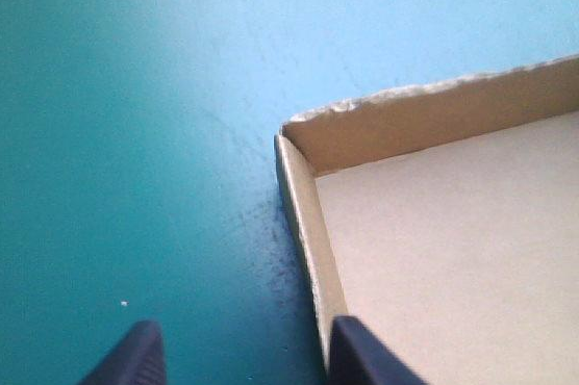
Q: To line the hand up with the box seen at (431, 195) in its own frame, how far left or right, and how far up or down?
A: Right: 5.0 inches, down: 1.4 inches
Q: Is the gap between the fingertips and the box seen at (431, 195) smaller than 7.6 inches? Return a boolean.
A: False
